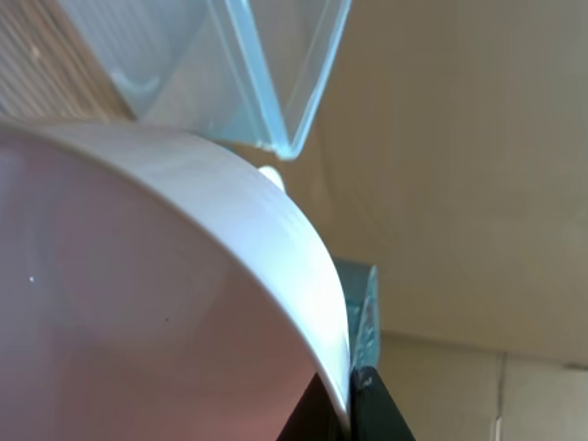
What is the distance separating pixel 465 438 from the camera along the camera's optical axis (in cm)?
122.4

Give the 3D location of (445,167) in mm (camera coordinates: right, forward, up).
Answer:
(242, 668, 84)

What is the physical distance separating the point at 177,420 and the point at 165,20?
24.5 centimetres

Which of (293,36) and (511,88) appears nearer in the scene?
(293,36)

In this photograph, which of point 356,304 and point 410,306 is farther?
point 410,306

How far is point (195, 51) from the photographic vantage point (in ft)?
1.061

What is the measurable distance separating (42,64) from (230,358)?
0.542 feet

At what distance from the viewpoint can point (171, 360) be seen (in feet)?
0.454

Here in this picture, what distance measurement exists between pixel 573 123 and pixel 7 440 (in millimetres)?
634

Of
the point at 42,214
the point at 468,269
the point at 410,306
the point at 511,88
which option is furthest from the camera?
the point at 410,306

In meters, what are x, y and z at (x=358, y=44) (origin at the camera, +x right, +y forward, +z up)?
(0.082, 0.539, 0.219)

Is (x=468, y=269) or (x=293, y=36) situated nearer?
(x=293, y=36)

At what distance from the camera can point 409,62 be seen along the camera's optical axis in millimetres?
535

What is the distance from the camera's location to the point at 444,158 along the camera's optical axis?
2.140 feet

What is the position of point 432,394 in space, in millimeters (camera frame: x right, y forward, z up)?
(430, 1292, -542)

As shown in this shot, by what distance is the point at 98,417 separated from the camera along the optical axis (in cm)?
13.5

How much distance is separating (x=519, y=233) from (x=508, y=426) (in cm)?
77.9

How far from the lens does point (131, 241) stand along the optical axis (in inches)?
4.91

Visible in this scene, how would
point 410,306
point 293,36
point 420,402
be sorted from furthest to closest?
point 420,402 > point 410,306 > point 293,36

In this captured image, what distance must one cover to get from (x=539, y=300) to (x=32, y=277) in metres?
1.060

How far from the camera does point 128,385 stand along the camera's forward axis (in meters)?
0.138

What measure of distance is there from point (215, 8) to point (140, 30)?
114mm

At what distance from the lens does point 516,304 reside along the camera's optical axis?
3.246ft
